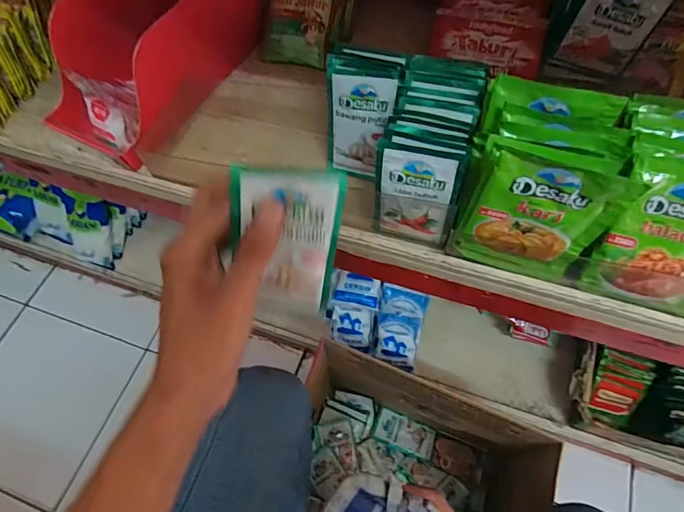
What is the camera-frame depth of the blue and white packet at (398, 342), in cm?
74.1
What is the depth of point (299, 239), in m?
0.262
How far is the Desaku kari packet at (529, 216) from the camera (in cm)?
31.1
